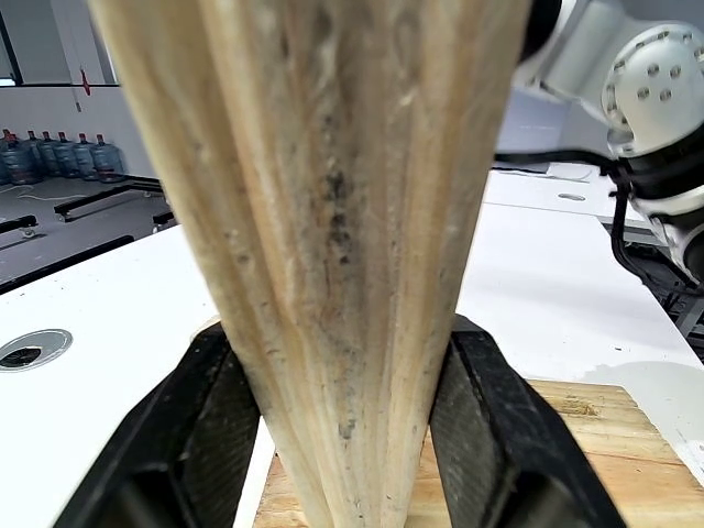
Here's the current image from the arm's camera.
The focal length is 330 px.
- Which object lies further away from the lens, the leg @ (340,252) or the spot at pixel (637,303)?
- the spot at pixel (637,303)
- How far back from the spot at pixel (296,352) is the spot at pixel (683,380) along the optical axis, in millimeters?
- 217mm
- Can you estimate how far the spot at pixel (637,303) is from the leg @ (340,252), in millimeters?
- 459mm
